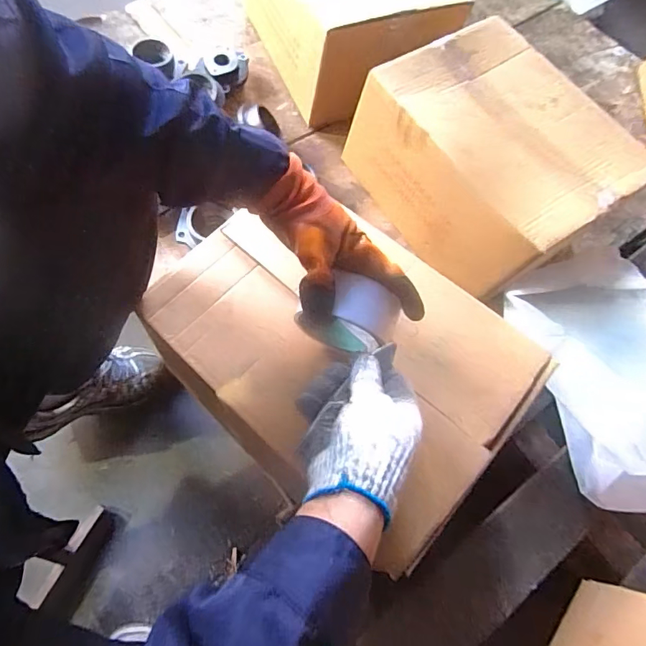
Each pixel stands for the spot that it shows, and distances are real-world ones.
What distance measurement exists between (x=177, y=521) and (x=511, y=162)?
0.738 m

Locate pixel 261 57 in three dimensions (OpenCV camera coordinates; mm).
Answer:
(-133, -558, 914)

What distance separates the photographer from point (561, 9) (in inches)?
44.60

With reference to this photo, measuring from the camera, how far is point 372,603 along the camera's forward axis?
58.5cm

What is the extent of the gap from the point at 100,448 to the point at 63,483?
72 mm

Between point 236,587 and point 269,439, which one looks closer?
point 236,587

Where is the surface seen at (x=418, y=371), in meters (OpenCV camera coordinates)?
(0.093, 0.047, 0.477)

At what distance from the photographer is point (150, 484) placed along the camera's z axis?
0.725 m

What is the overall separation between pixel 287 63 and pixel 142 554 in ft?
2.897

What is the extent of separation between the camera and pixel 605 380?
681 mm

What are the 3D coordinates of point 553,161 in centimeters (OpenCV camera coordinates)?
(32.9, -23.6, 69.1)

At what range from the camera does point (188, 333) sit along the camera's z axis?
0.476 metres

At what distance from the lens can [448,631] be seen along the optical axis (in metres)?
0.590

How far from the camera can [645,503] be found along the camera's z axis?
2.238 feet

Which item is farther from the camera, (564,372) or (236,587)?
(564,372)

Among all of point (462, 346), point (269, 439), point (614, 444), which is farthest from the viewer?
point (614, 444)

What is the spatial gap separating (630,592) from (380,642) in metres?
0.292

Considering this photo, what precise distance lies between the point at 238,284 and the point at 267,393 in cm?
13.2

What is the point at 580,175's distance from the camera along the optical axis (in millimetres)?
683

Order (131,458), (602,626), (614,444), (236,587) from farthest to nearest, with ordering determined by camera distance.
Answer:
(131,458) → (614,444) → (602,626) → (236,587)

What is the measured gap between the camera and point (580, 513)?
0.690 metres

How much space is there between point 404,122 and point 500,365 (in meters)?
0.402

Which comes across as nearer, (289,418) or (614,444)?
(289,418)
